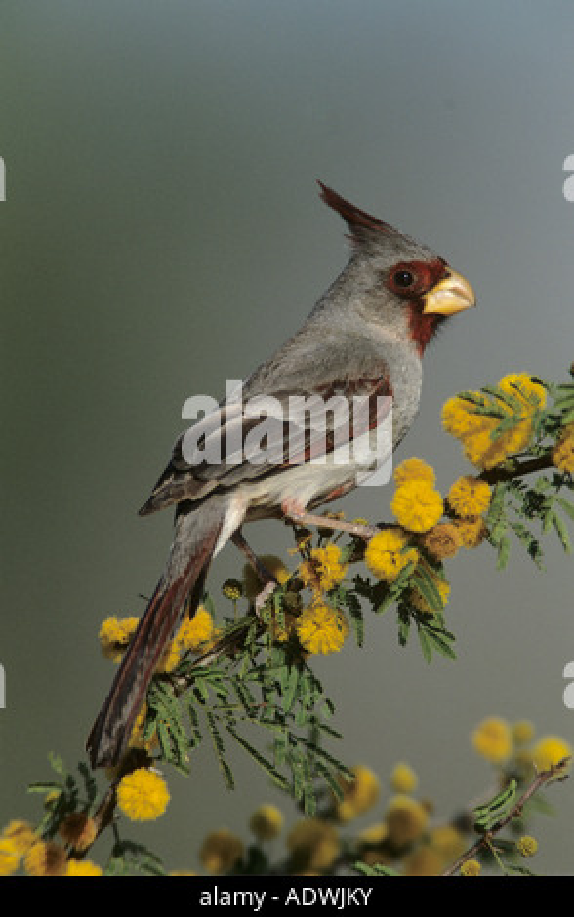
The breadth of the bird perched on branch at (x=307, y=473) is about 5.7 cm.
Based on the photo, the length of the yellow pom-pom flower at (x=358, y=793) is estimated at 1.6 cm.
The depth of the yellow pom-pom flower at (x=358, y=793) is 42.8 cm.
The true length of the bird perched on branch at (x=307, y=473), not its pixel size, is 22.4 cm.
